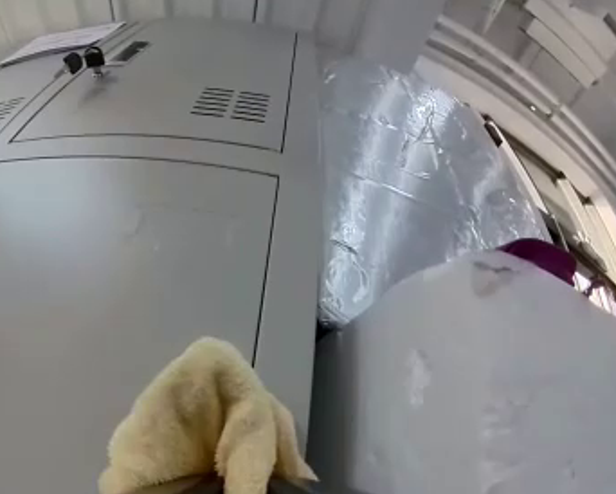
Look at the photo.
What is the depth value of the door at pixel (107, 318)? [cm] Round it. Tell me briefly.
The door at pixel (107, 318) is at a depth of 11 centimeters.
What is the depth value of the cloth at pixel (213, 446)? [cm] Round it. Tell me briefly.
The cloth at pixel (213, 446) is at a depth of 8 centimeters.
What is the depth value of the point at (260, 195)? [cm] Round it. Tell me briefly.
The point at (260, 195) is at a depth of 19 centimeters.
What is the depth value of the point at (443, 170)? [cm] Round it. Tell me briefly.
The point at (443, 170) is at a depth of 42 centimeters.
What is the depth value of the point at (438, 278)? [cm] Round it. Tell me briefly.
The point at (438, 278) is at a depth of 12 centimeters.
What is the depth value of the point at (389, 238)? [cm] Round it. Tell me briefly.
The point at (389, 238) is at a depth of 29 centimeters.
